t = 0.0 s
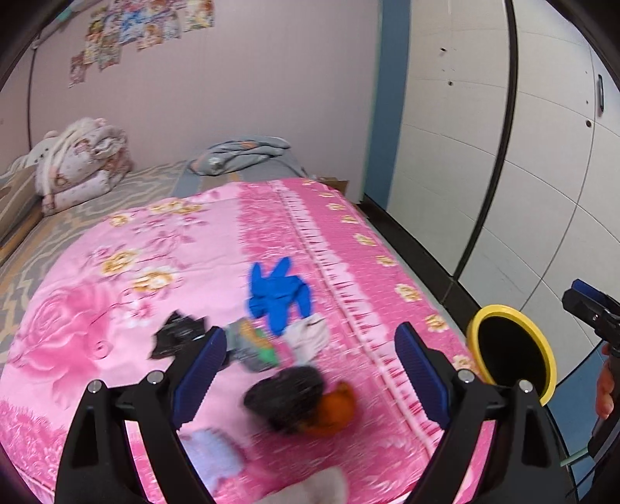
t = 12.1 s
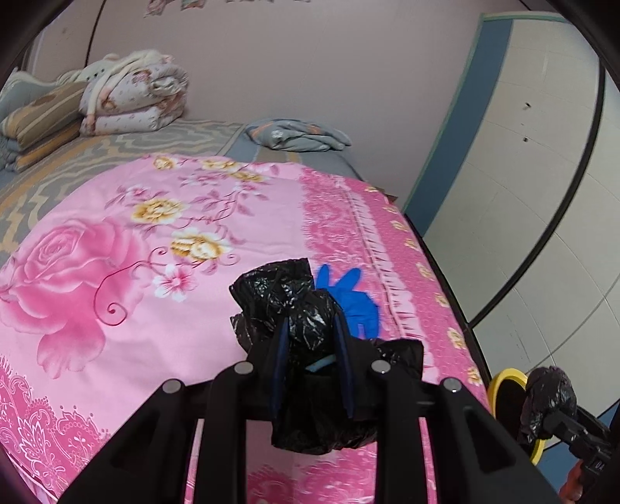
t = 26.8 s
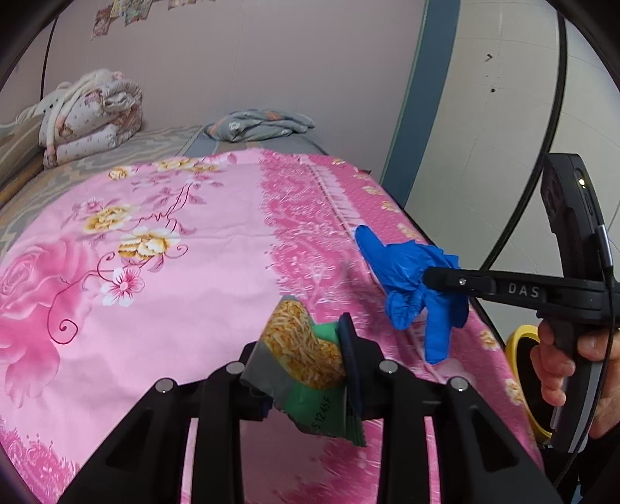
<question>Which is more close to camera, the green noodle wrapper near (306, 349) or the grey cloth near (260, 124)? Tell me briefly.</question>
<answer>The green noodle wrapper, it seems.</answer>
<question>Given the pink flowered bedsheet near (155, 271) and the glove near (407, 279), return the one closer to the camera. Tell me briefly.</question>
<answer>The glove sits closer.</answer>
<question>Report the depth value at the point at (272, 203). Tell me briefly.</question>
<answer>Roughly 16.2 inches from the viewpoint.</answer>
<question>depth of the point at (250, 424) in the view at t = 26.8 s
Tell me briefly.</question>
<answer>Approximately 5.8 inches.</answer>
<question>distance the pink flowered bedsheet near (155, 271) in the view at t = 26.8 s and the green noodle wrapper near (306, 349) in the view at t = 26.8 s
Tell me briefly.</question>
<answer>I'd say 9.6 inches.</answer>
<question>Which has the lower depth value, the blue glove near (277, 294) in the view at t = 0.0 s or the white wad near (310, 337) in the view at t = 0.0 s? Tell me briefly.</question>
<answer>The white wad sits closer.</answer>
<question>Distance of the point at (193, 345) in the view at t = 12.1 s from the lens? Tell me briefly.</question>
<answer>Close to 9.2 inches.</answer>
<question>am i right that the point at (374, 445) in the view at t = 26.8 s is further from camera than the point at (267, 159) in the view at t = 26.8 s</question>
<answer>no</answer>
